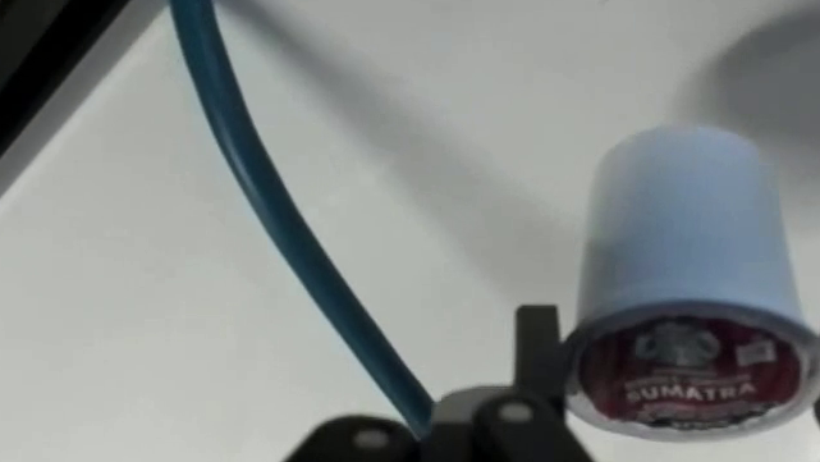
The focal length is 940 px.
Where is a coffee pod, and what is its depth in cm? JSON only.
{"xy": [690, 228], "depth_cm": 16.4}
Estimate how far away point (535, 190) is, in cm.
25.3
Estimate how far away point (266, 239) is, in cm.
27.2
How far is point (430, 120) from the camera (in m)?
0.234
